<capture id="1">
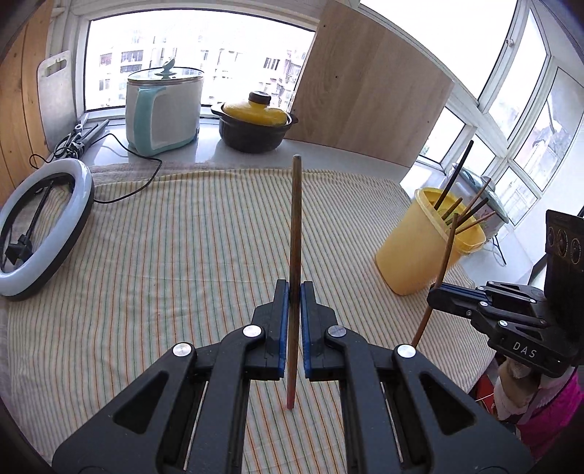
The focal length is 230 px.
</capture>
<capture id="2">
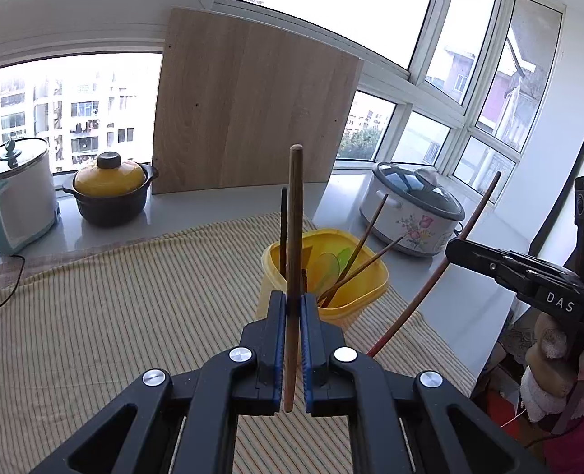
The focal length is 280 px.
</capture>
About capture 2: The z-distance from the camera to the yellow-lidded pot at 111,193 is 16.0 inches.
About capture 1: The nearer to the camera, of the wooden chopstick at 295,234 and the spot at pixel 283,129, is the wooden chopstick at 295,234.
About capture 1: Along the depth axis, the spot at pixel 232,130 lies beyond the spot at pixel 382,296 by 4.3 inches.
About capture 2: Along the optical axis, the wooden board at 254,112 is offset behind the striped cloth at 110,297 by 10.7 inches.
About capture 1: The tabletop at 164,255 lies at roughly 9.5 inches from the camera.
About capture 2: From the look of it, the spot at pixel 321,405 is 2.6 inches from the camera.
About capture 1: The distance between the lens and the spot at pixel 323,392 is 7.5 inches.
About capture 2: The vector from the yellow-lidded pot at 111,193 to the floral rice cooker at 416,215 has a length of 24.2 inches.
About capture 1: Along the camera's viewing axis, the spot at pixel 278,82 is 21.3 inches out.
